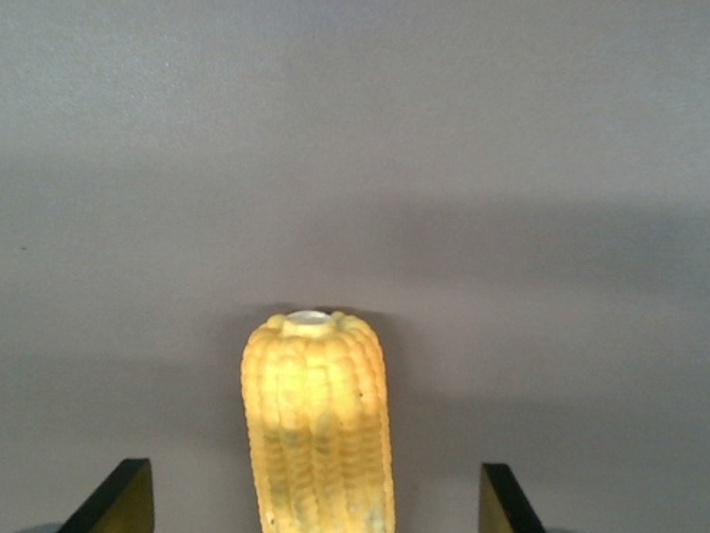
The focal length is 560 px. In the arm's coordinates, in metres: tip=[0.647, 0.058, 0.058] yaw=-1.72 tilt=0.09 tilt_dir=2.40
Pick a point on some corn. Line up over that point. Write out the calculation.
Corn: at (314, 430)
Where the gripper would land: (325, 452)
Gap right in the image ≈ -0.003 m
Gap up in the image ≈ 0.008 m
Image right, in the arm's axes = (cos(yaw), sin(yaw)) = (cos(-1.72), sin(-1.72)) = (-0.149, -0.989)
Image up, in the arm's axes = (-sin(yaw), cos(yaw)) = (0.989, -0.149)
Move = gap right × image right + gap up × image up = -0.003 × (-0.149, -0.989) + 0.008 × (0.989, -0.149) = (0.008, 0.002) m
Goal = tip + move = (0.647, 0.058) + (0.008, 0.002) = (0.655, 0.060) m
Length of the move = √(0.008² + 0.002²) = 0.008 m
Lined up before the move (within 0.02 m)? 0.008 < 0.02, so yes
